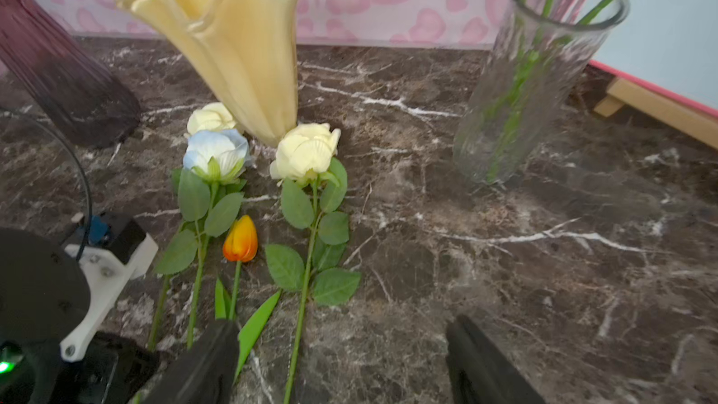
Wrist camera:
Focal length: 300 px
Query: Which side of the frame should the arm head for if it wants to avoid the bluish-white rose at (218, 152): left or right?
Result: Right.
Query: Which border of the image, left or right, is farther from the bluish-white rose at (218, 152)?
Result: Right.
